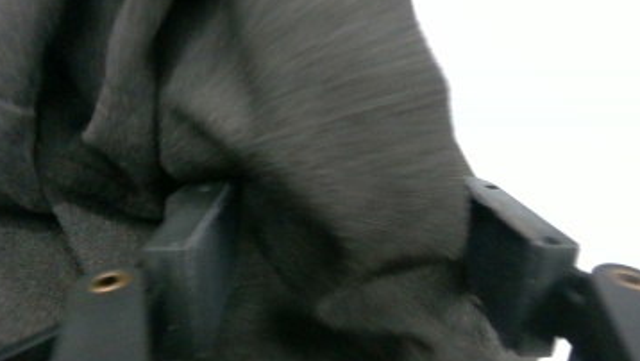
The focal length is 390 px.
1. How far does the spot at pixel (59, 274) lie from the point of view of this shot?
roughly 0.119 m
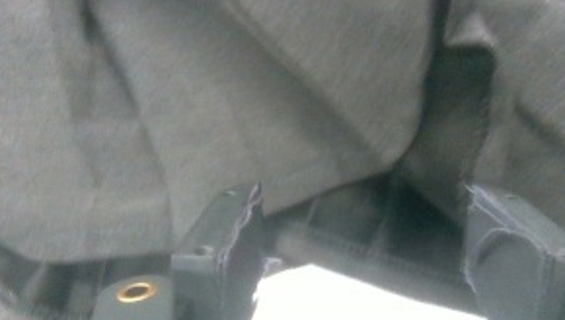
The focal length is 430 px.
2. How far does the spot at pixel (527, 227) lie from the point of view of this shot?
roughly 0.068 m
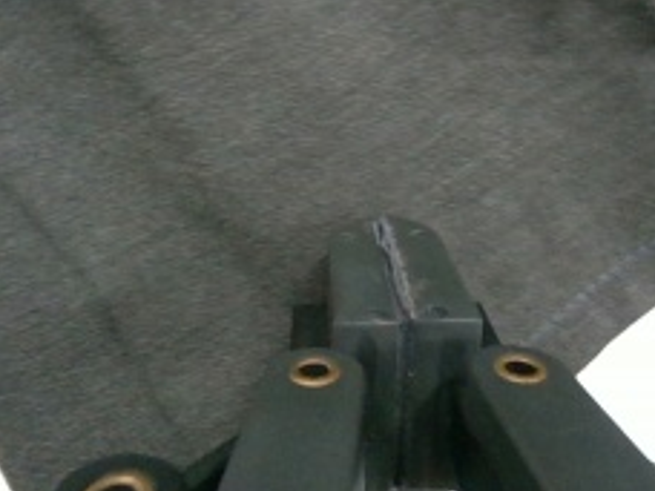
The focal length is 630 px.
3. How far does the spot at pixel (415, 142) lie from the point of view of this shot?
roughly 0.135 m
